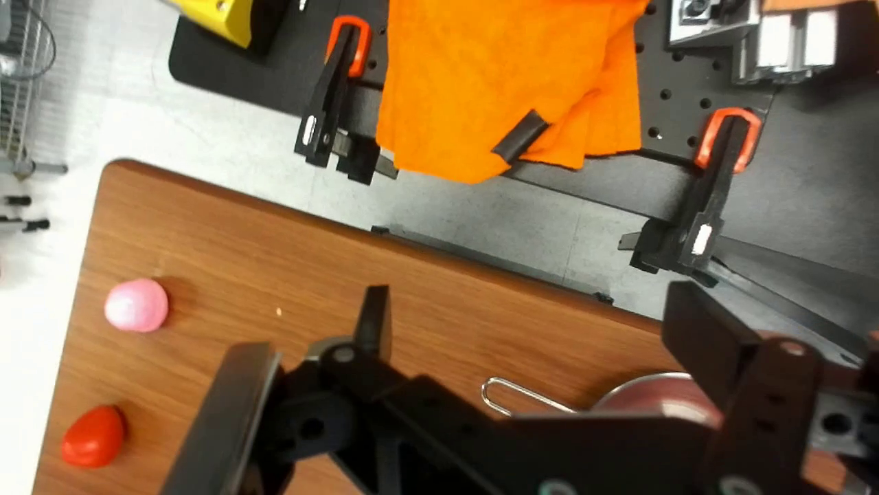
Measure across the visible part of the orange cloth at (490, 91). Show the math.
True size ≈ 17.0 cm
Edge pixels: (384, 91), (636, 91)
Apparent size = 636 - 384 = 252 px
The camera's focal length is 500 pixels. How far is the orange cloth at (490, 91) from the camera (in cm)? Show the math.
Depth = focal length × true size / apparent size = 500 × 17.0 / 252 = 33.7 cm
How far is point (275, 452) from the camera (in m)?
0.108
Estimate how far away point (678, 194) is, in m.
0.343
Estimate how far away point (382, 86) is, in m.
0.377
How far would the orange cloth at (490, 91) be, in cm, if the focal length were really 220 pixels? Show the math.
Depth = focal length × true size / apparent size = 220 × 17.0 / 252 = 14.8 cm
